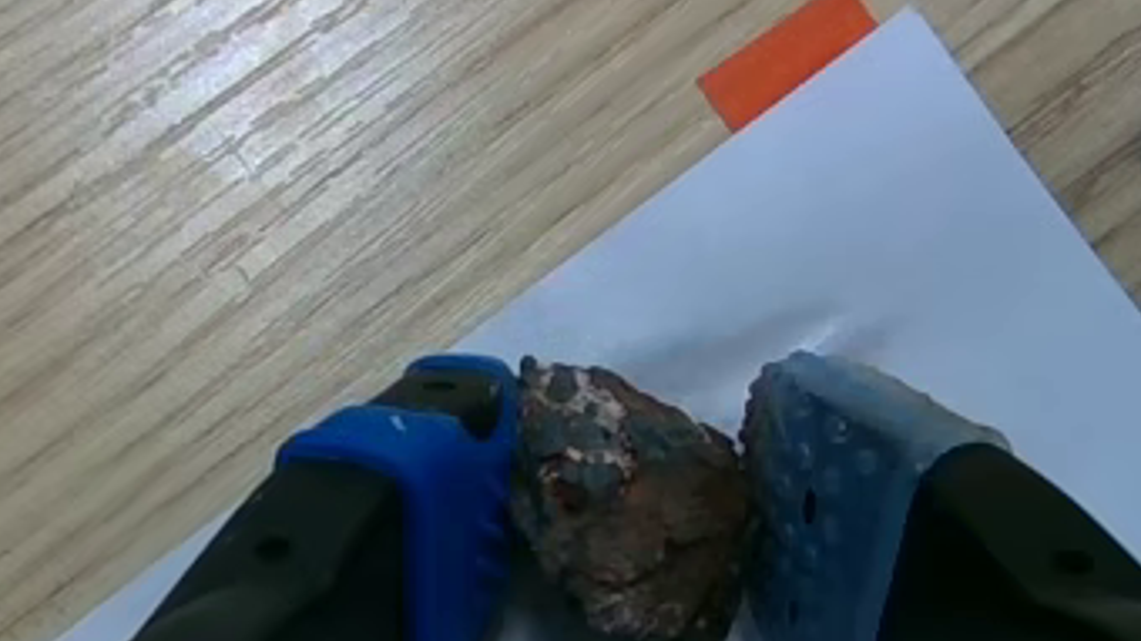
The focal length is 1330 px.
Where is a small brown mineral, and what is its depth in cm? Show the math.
Position in the image: (625, 491)
Endpoints: (510, 508), (745, 526)
Size in the image = √((745 - 510)² + (526 - 508)²) = 236 px
Actual size ≈ 1.9 cm
Distance from the camera = focal length · actual size / size in the image = 1330 · 1.9 / 236 = 10.7 cm
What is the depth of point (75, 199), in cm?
12.0
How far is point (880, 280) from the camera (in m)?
0.125
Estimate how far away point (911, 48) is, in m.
0.129
